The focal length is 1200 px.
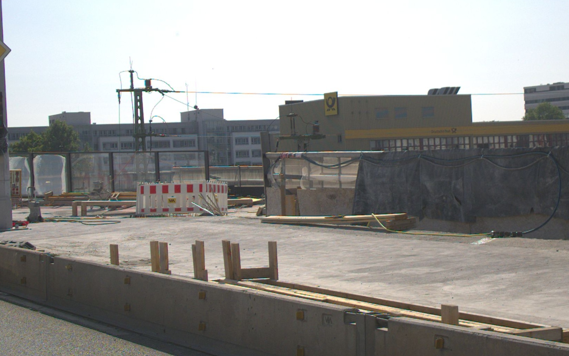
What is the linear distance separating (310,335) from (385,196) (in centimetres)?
1594

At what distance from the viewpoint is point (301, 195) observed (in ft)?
89.5

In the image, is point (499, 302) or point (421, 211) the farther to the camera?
point (421, 211)

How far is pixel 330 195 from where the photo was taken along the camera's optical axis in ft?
84.1

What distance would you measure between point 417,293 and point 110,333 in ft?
13.9

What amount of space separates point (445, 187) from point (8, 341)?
505 inches

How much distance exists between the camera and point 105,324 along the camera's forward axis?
1105cm

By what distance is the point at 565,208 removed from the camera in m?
19.2

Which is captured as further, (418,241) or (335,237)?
(335,237)

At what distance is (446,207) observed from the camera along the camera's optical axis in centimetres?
2216

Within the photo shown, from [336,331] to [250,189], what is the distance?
37.3 meters

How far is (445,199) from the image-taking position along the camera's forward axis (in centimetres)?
2217

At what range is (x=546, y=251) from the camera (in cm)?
1676

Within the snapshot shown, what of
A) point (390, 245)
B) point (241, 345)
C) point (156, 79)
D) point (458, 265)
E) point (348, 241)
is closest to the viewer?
point (241, 345)

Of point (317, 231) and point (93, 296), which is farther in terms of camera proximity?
point (317, 231)

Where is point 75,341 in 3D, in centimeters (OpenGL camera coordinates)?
(-180, -139, -1029)

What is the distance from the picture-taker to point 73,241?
23621mm

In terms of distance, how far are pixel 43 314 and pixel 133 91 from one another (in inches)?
1933

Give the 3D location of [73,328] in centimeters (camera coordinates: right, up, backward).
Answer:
(-195, -138, -1109)

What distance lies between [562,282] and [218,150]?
1238 inches

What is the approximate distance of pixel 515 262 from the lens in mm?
15813

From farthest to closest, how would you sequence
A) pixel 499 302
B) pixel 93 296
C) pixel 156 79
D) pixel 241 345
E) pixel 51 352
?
1. pixel 156 79
2. pixel 499 302
3. pixel 93 296
4. pixel 51 352
5. pixel 241 345

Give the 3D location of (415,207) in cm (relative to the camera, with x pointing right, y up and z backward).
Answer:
(250, -56, -2294)
